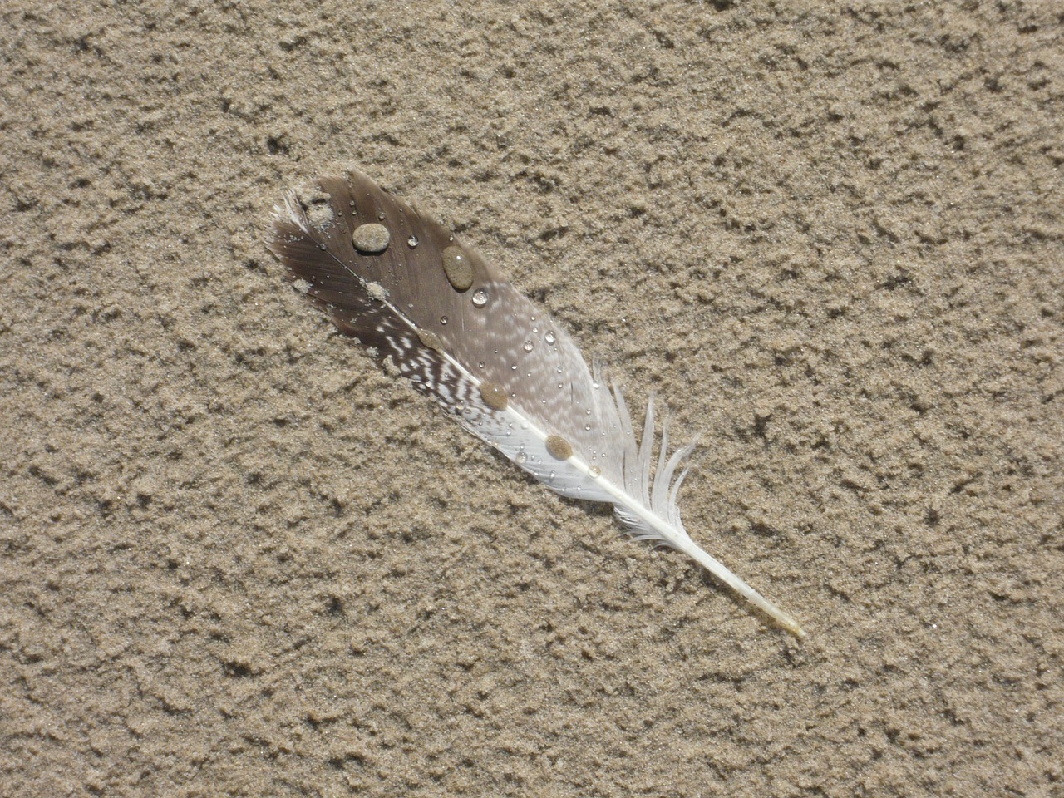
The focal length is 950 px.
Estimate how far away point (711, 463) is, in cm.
19.7
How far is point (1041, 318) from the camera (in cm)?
19.4
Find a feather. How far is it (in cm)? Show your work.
Position in the image: (486, 356)
Edge pixels: (286, 194), (801, 632)
Size in pixels = √((801 - 286)² + (632 - 194)²) = 676 px
Actual size ≈ 14.0 cm
Depth = focal length · actual size / size in pixels = 950 · 14.0 / 676 = 19.7 cm
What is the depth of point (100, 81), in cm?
19.8
